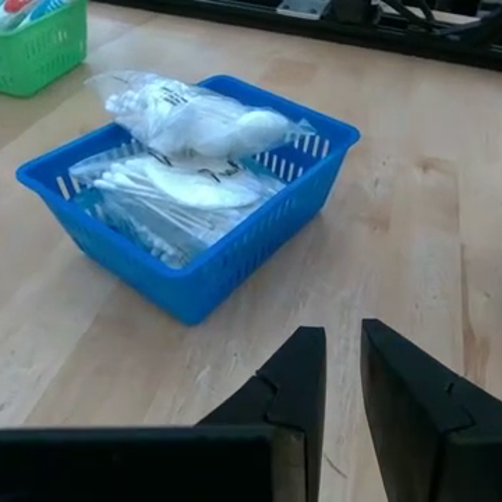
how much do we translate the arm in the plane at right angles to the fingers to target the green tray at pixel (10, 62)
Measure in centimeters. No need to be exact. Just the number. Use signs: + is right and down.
-23, -8

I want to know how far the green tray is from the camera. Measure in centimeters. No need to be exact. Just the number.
34

